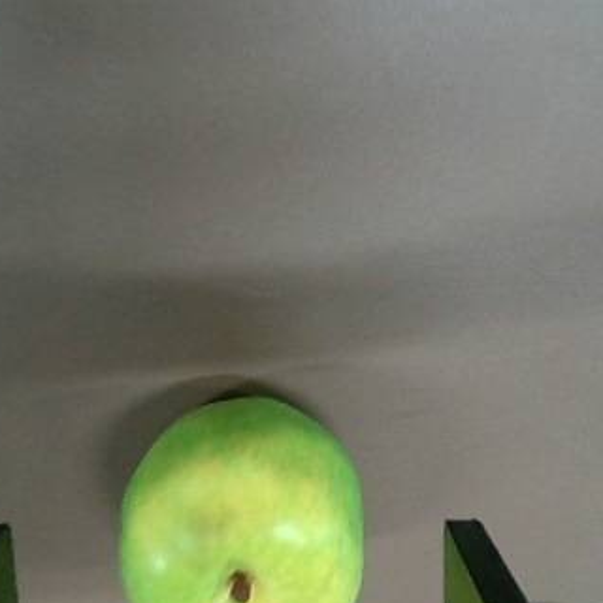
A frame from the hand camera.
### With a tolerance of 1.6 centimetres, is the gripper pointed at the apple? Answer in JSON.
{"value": false}

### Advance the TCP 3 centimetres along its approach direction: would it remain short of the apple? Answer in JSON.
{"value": true}

